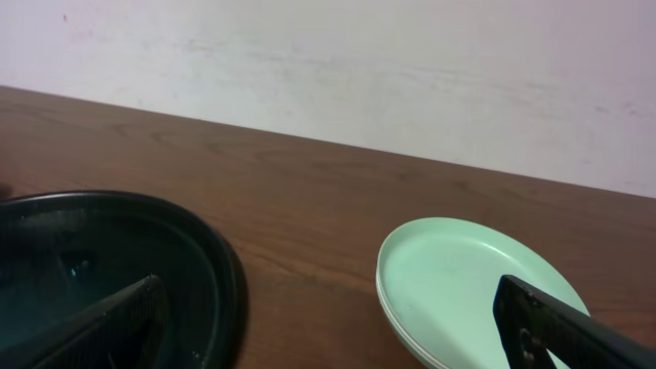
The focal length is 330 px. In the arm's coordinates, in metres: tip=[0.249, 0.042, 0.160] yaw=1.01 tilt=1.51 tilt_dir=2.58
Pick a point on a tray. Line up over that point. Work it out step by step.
Tray: at (210, 272)
Going straight down, the gripper lands: below the image
Offset right in the image ≈ -0.102 m
Offset up in the image ≈ 0.172 m
Image right, in the arm's axes = (cos(yaw), sin(yaw)) = (cos(1.01), sin(1.01)) = (0.532, 0.847)
Image up, in the arm's axes = (-sin(yaw), cos(yaw)) = (-0.847, 0.532)
Move = offset right · image right + offset up · image up = -0.102 · (0.532, 0.847) + 0.172 · (-0.847, 0.532) = (-0.200, 0.005) m
Goal = tip + move = (0.249, 0.042) + (-0.200, 0.005) = (0.049, 0.047) m
Length of the move = √((-0.200)² + 0.005²) = 0.200 m
Lined up to begin with (within 0.02 m)? 0.200 ≥ 0.02, so no
